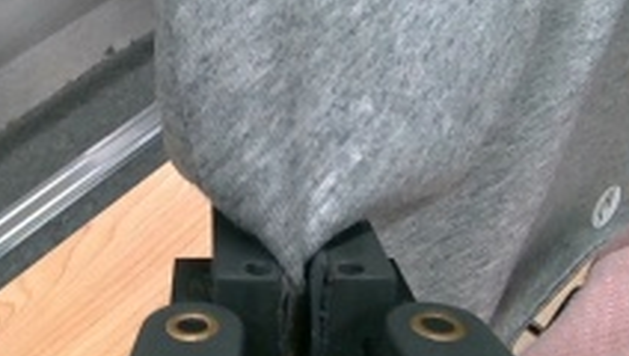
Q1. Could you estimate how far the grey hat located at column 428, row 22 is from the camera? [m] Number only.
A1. 0.104

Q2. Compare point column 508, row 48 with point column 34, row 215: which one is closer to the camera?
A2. point column 508, row 48

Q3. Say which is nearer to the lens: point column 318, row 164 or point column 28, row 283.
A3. point column 318, row 164

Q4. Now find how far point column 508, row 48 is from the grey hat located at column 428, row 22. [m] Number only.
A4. 0.024

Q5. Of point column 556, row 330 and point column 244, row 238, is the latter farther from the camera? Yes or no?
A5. No

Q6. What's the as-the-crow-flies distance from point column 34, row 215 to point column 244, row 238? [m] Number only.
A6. 1.193

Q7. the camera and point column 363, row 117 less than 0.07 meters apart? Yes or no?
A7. No

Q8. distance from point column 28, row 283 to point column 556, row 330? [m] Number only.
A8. 0.333

